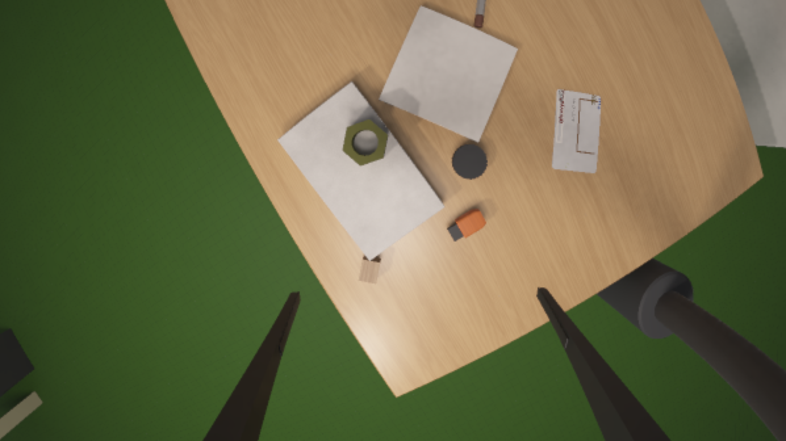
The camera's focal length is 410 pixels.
How far is the block at column 369, row 269 from the end of the gripper fingers? I need it in inches. Roughly is fine. 11 inches
Relative to the TCP, is the plug off to the right? yep
What distance lies between the point at column 295, row 217 and the tips of the gripper? I need it in inches. Roughly is fine. 12 inches
Is the cap left or right of the gripper, and by how much? I need it in inches. Roughly is fine. 3 inches right
